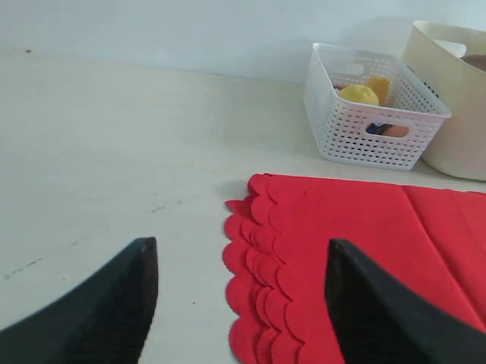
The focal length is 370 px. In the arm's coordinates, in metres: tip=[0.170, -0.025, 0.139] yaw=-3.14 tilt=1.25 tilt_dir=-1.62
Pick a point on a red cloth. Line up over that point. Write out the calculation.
Red cloth: pixel (424, 234)
Going straight down, the gripper lands: below the picture
Gap right in the picture: about 0.215 m
Gap up in the picture: about 0.185 m
Picture right, in the arm's axes = (cos(yaw), sin(yaw)) = (cos(-3.14), sin(-3.14)) = (-1.000, -0.002)
Picture up, in the arm's axes = (-sin(yaw), cos(yaw)) = (0.002, -1.000)
Move = gap right * picture right + gap up * picture up = 0.215 * (-1.000, -0.002) + 0.185 * (0.002, -1.000) = (-0.215, -0.185) m
New position = tip + move = (0.170, -0.025) + (-0.215, -0.185) = (-0.045, -0.210) m
Distance to move = sqrt((-0.215)^2 + (-0.185)^2) = 0.284 m
Already lined up (within 0.02 m)? 0.284 >= 0.02, so no
